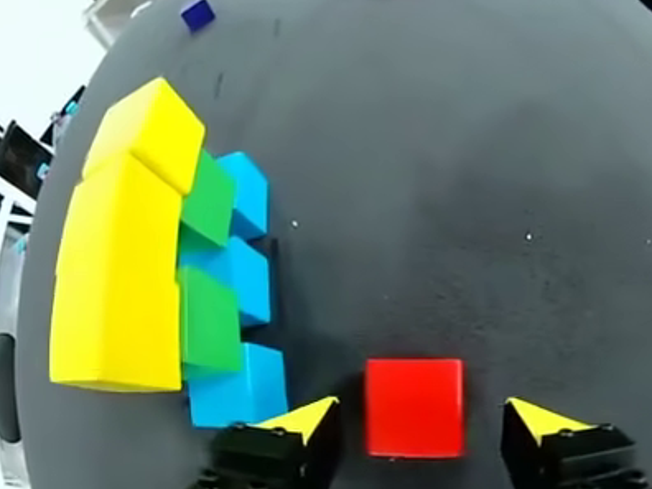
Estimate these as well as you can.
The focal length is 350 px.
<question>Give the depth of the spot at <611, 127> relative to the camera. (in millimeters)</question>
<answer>I'd estimate 131 millimeters.</answer>
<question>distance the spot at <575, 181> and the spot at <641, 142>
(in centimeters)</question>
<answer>Roughly 5.8 centimeters.</answer>
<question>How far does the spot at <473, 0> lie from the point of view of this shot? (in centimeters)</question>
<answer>It's 20.2 centimeters away.</answer>
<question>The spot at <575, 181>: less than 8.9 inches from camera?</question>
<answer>Yes</answer>
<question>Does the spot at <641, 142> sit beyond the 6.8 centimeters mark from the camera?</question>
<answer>Yes</answer>
